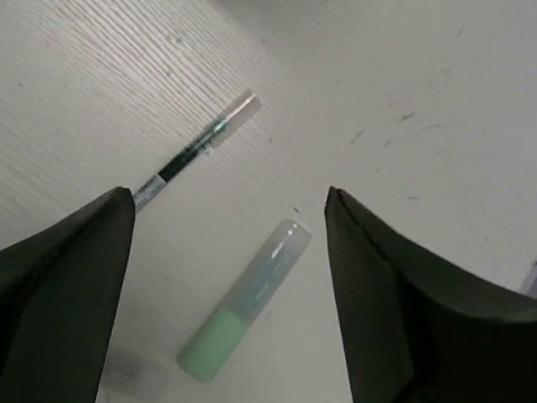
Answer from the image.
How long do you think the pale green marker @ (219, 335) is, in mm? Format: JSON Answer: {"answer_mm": 120}
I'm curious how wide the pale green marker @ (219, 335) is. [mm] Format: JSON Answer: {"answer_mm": 23}
